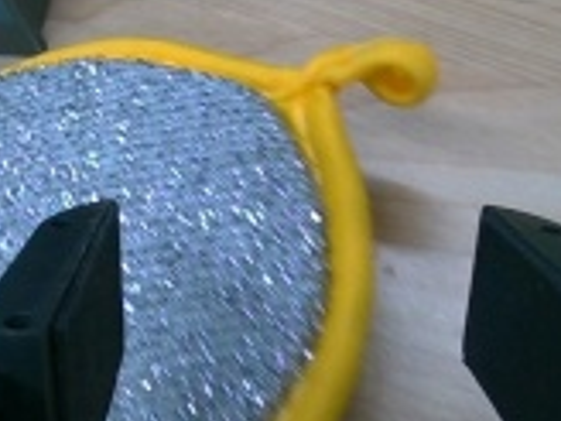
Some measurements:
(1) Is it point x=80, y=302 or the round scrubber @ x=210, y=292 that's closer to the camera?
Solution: point x=80, y=302
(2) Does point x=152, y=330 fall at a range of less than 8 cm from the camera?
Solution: no
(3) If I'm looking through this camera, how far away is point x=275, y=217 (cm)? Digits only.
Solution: 12.9
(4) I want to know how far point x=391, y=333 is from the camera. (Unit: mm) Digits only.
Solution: 146
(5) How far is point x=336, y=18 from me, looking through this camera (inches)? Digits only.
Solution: 7.4
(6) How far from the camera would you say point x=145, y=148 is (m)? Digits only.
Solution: 0.140
